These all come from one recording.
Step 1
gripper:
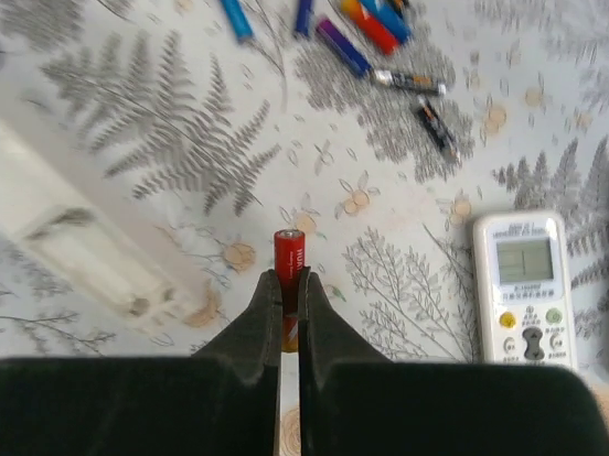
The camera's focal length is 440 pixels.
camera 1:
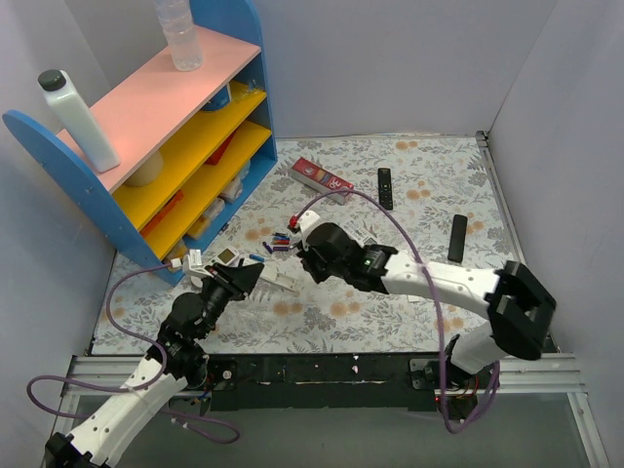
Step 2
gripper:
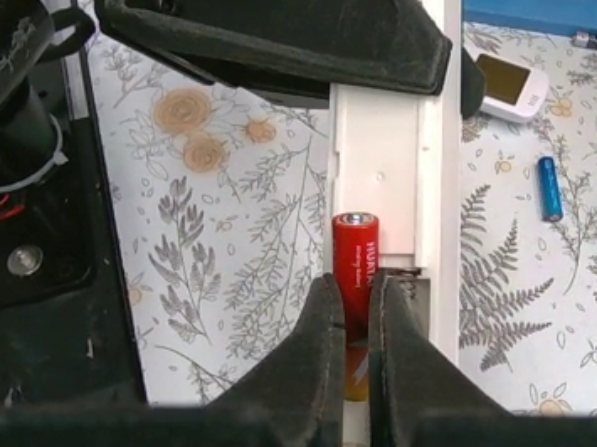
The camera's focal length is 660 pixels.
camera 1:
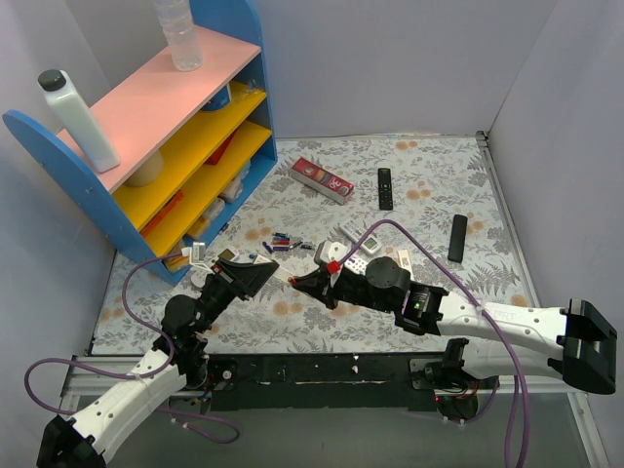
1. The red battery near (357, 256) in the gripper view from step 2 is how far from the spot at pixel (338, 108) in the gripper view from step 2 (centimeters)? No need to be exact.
Estimated: 4 centimeters.
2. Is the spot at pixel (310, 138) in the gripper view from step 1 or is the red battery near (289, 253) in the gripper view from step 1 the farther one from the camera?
The spot at pixel (310, 138) in the gripper view from step 1, by depth.
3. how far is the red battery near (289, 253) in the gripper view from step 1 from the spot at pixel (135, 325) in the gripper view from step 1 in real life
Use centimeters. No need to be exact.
Straight line: 7 centimeters.
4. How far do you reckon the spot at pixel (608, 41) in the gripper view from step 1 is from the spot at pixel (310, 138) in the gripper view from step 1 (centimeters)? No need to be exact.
Estimated: 19 centimeters.
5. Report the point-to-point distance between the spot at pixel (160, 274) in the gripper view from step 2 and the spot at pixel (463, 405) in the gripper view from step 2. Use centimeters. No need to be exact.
Just about 33 centimeters.
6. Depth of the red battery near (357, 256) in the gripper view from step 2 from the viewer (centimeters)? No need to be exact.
I'd say 14 centimeters.
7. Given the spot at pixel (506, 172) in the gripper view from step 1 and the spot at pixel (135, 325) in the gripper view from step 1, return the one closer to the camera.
The spot at pixel (135, 325) in the gripper view from step 1.
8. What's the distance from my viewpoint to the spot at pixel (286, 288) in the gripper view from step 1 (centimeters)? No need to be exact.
Depth: 13 centimeters.
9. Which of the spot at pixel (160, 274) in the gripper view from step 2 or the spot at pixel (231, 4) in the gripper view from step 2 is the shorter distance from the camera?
the spot at pixel (231, 4) in the gripper view from step 2
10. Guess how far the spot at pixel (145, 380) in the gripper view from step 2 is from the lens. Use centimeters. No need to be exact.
That's 36 centimeters.
